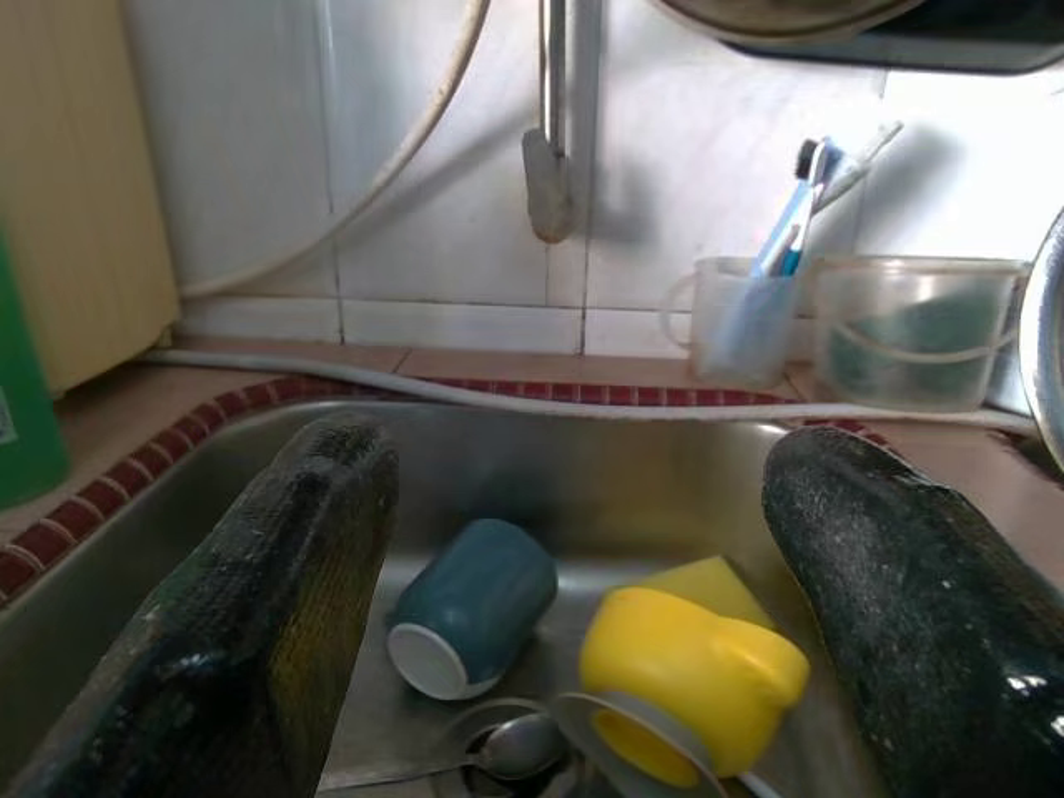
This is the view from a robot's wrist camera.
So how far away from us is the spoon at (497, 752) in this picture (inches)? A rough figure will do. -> 15 inches
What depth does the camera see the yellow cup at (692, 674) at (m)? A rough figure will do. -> 0.31 metres
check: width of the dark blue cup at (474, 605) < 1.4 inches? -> no
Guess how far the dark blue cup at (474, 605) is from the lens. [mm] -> 386 millimetres
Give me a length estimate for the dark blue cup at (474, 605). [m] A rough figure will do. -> 0.11 metres
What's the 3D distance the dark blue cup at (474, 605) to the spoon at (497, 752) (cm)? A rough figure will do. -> 8 centimetres
